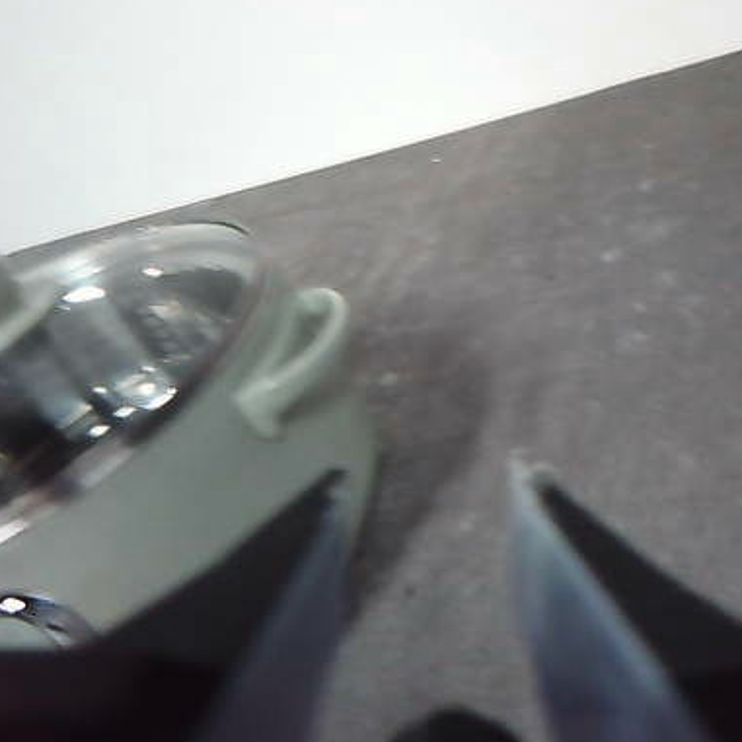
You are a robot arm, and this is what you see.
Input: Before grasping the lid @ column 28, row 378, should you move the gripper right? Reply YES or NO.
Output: NO.
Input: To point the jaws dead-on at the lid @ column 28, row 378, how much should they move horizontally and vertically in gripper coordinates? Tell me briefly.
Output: Move 0.221 metres to the left and 0.129 metres down.
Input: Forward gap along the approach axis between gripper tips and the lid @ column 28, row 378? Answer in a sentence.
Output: Measured along the approach axis, the fingertips are short of the lid @ column 28, row 378 by 0.312 metres.
